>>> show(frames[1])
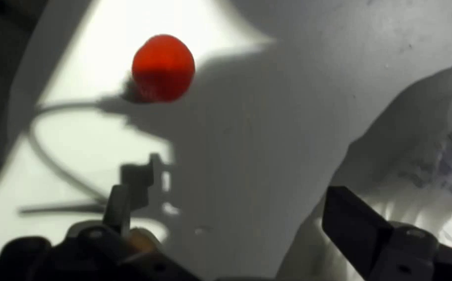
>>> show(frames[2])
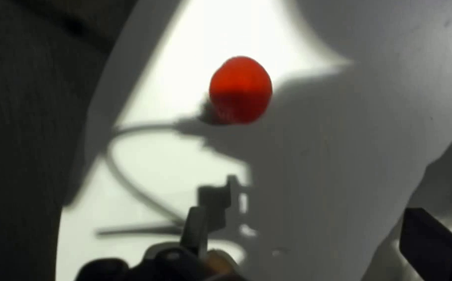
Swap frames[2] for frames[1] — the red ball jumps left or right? left
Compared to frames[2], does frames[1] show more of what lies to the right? yes
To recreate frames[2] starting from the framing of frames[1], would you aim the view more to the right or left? left
